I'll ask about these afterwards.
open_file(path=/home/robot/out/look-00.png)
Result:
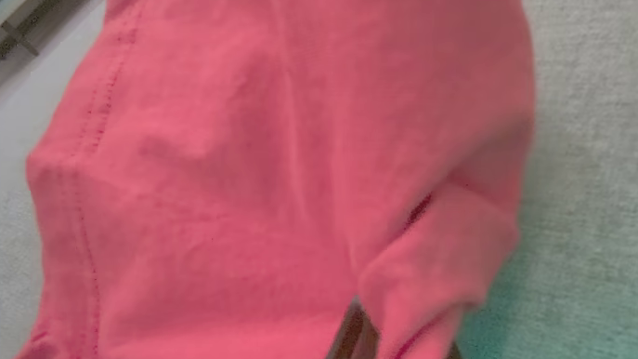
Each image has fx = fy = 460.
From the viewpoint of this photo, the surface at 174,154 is 11.8 centimeters away.
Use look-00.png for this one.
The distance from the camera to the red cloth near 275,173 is 11.1 centimeters.
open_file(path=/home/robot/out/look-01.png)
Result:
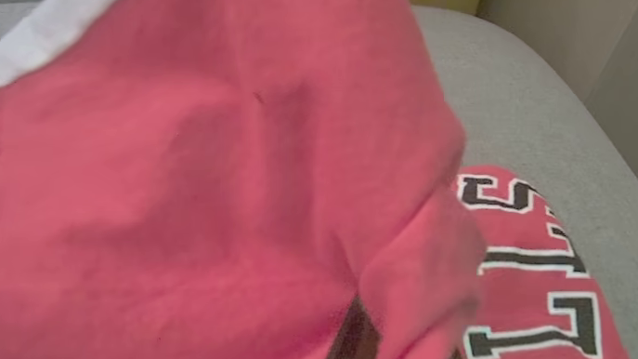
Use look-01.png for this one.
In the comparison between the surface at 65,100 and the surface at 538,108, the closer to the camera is the surface at 65,100.
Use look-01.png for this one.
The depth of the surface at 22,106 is 12.4 centimeters.
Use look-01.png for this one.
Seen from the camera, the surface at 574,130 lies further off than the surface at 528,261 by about 13.1 centimeters.
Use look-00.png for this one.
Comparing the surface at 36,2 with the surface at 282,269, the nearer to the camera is the surface at 282,269.
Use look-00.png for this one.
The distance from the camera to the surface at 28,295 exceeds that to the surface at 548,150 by 9.9 centimeters.
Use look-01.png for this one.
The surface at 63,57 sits 12.1 centimeters from the camera.
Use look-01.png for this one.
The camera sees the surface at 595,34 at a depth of 37.0 centimeters.
